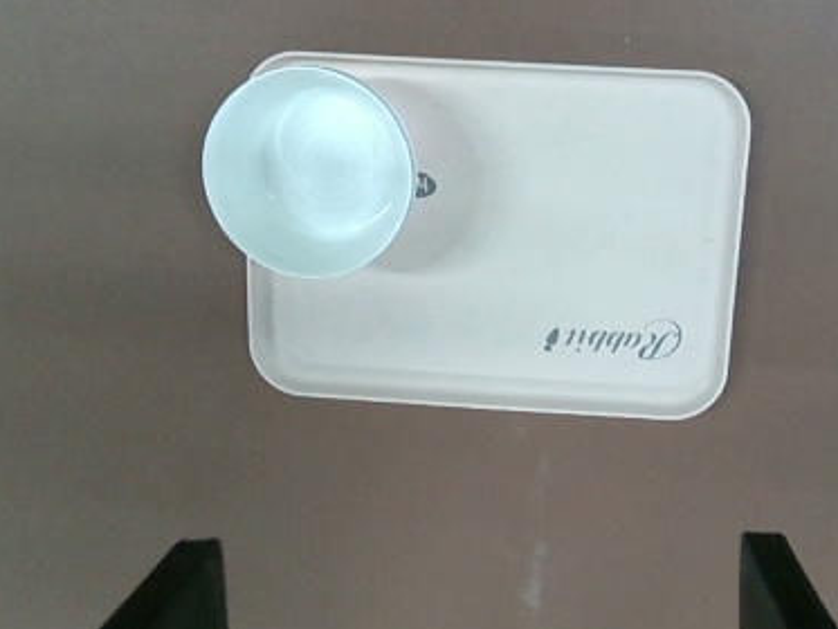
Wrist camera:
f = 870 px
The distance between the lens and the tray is 545 millimetres.
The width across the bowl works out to 119 millimetres.
